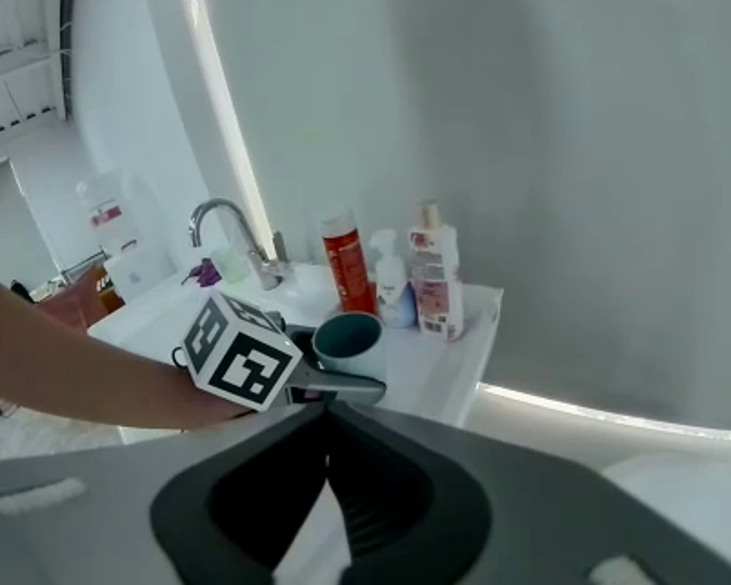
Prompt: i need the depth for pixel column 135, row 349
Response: 56.7 centimeters

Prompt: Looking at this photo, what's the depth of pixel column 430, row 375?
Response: 40.2 centimeters

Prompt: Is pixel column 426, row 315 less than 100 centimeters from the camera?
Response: Yes

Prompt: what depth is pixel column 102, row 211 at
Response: 107.2 centimeters

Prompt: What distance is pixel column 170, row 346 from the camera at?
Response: 57.7 centimeters

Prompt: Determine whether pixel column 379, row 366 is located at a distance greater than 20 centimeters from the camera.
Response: Yes

